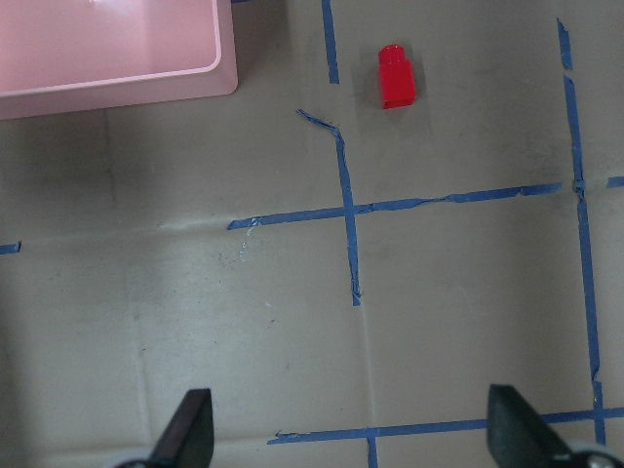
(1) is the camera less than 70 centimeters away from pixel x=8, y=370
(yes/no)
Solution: Yes.
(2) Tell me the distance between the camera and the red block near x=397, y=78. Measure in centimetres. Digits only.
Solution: 44.3
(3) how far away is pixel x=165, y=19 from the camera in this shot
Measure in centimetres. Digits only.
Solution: 48.5
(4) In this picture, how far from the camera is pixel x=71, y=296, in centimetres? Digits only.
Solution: 50.6
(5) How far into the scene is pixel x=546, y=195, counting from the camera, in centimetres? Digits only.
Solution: 46.8
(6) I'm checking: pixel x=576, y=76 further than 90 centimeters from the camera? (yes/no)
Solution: No.
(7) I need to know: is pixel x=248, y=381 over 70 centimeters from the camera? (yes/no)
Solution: No.
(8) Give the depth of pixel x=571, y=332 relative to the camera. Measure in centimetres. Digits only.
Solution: 47.0
